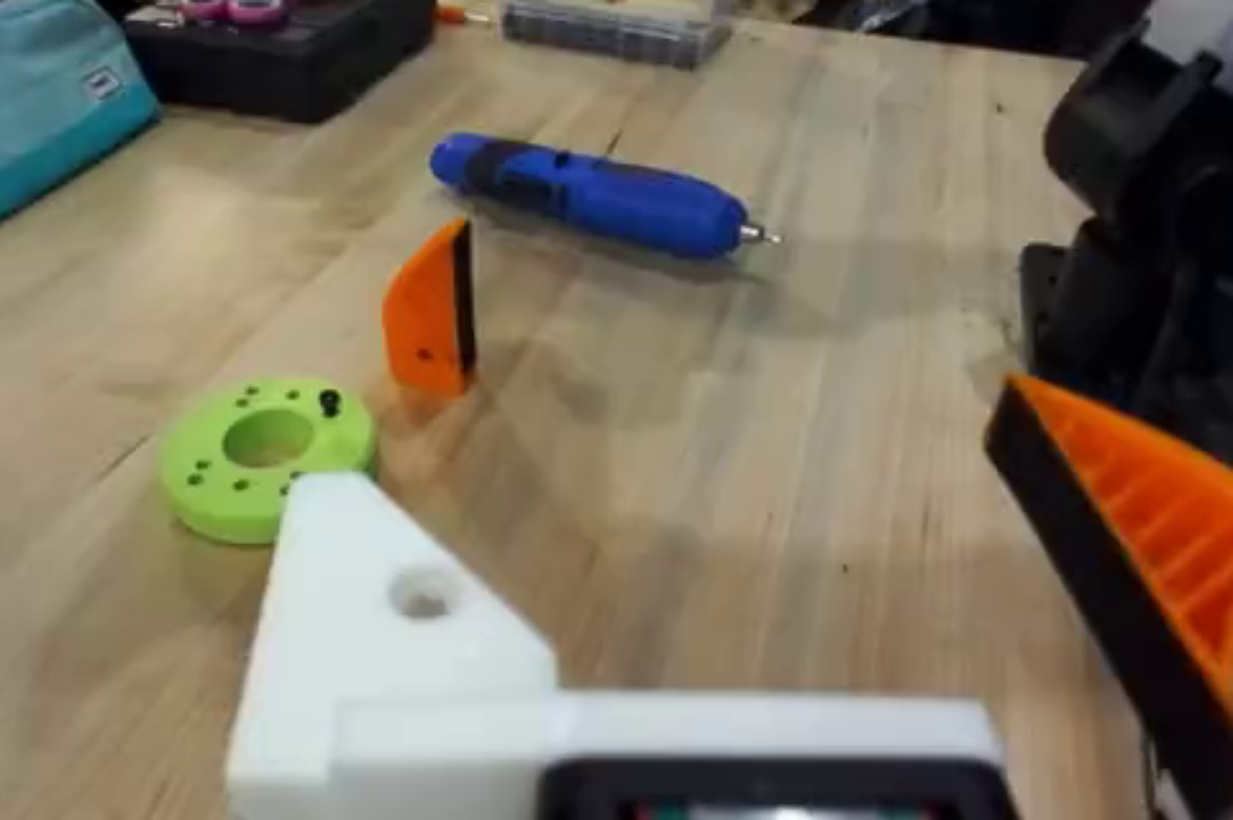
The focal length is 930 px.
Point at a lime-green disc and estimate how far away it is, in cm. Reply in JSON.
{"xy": [285, 426], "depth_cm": 41.0}
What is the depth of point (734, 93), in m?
0.777
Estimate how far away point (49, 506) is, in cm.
38.4
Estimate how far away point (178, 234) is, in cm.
56.5
